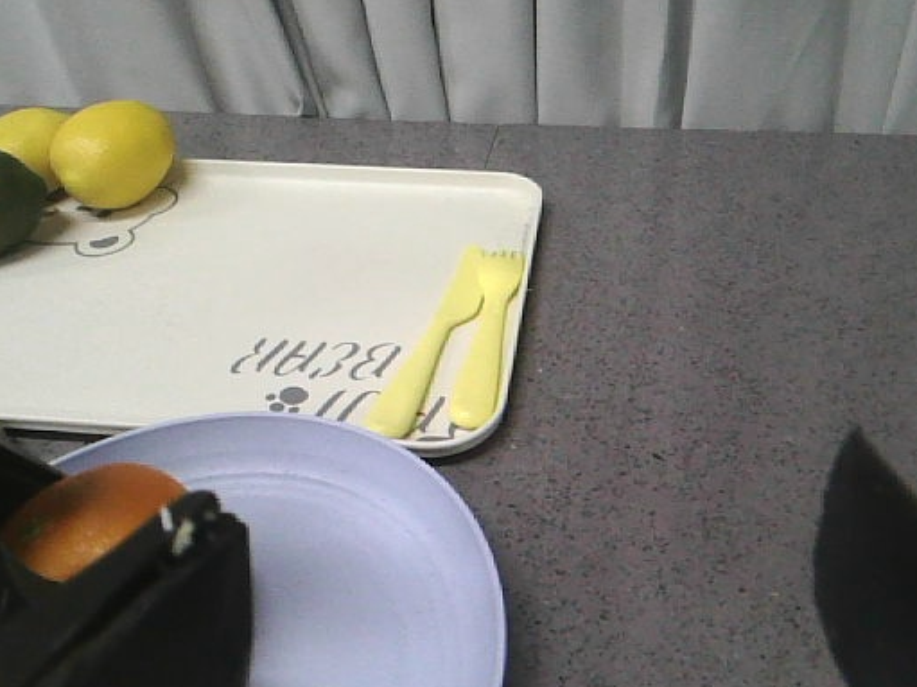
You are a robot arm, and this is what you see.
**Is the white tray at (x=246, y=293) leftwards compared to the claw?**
Yes.

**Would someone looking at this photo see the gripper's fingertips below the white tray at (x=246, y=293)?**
Yes.

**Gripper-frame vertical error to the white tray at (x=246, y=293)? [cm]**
down: 10.2

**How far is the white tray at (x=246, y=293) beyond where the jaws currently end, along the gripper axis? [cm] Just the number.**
38.2

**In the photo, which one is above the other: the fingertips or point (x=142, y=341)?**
Point (x=142, y=341).

